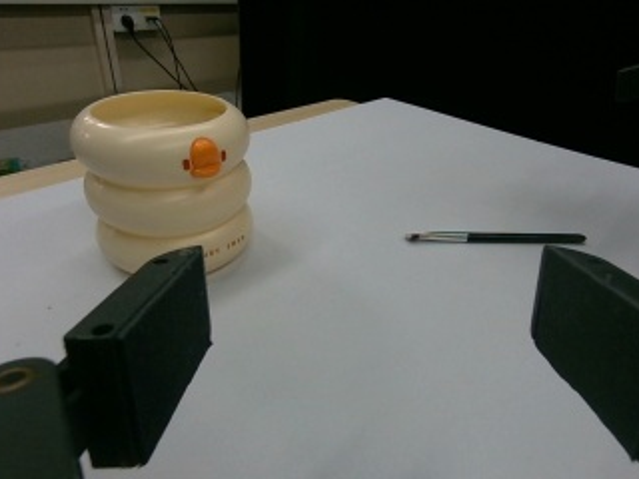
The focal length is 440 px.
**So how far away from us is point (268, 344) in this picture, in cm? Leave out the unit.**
24.1

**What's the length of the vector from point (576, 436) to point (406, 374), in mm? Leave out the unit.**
84

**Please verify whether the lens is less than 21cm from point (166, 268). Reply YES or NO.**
YES

